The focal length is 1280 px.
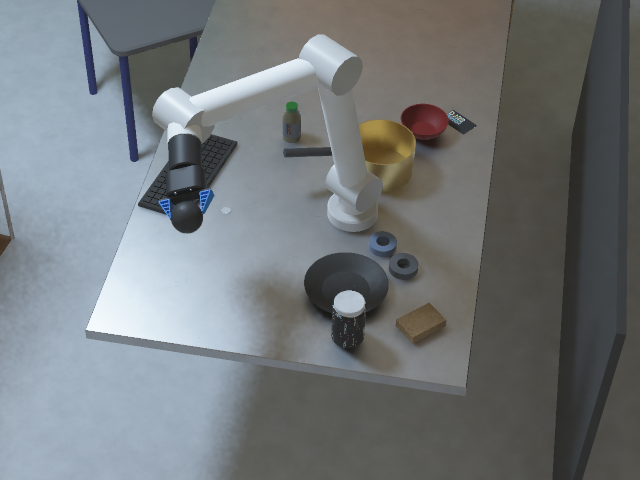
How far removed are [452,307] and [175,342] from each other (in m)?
0.634

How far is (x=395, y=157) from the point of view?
10.767ft

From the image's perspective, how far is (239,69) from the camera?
3521 mm

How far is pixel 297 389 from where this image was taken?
357.7cm

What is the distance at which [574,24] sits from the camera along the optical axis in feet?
15.693

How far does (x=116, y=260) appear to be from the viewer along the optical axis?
9.896 ft

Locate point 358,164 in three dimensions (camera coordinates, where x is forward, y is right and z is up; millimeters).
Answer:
(2957, 89, 174)

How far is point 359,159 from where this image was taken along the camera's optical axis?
9.675ft

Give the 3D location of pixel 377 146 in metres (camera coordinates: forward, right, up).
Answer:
(3.304, 0.148, 0.240)

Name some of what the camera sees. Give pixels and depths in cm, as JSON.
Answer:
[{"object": "bottle", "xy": [291, 123], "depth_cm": 326.8}]

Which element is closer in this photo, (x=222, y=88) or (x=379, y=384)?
(x=222, y=88)

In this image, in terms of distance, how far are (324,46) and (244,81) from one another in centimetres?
18.8

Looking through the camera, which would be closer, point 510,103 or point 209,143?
point 209,143

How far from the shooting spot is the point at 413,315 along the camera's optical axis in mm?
2889

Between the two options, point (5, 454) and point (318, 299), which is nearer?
point (318, 299)

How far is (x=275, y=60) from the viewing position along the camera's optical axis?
3552 millimetres

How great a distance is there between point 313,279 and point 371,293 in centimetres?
13.8

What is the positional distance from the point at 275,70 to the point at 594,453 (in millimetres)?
1449
